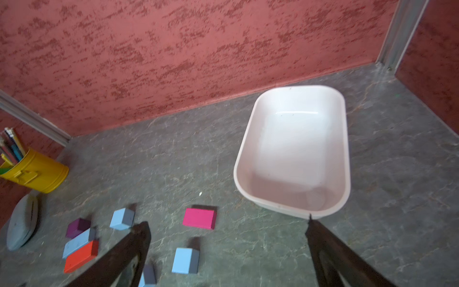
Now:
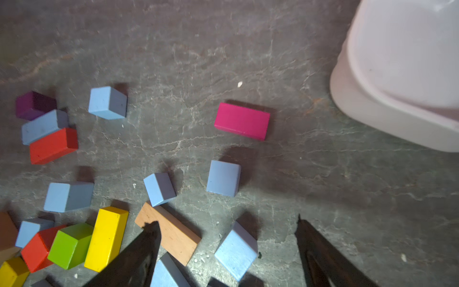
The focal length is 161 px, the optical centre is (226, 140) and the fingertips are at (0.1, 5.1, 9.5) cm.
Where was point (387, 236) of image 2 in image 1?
out of view
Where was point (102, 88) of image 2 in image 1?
[120, 209]
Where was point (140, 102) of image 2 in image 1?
[142, 214]
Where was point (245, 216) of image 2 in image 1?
out of view
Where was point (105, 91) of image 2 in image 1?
[121, 211]
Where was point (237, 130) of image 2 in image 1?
[195, 225]
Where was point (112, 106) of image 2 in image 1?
[124, 220]
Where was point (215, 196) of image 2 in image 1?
[182, 279]
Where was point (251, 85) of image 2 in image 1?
[207, 193]
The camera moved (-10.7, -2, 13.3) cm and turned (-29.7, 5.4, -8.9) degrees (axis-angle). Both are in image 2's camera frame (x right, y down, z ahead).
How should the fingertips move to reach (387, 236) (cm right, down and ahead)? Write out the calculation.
Same point in image 1: out of view, so can't triangulate
Estimated depth ≈ 15.5 cm
Right of the camera ≈ 15.5 cm
Down from the camera ≈ 8.7 cm
From the fingertips = (right, down, depth) - fingertips = (15.5, 8.7, 15.5) - (0.1, 5.1, 9.5) = (15.4, 3.6, 6.0) cm
Between the fingers? no
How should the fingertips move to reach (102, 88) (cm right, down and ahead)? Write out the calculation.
Same point in image 1: (120, 209)
Lens distortion: small, but non-square pixels can throw off triangulation
Estimated depth ≈ 20.6 cm
Right of the camera ≈ -15.9 cm
Down from the camera ≈ -6.2 cm
From the fingertips = (right, down, depth) - fingertips = (-15.9, -6.2, 20.6) - (0.1, 5.1, 9.5) = (-16.0, -11.3, 11.1) cm
Between the fingers? no
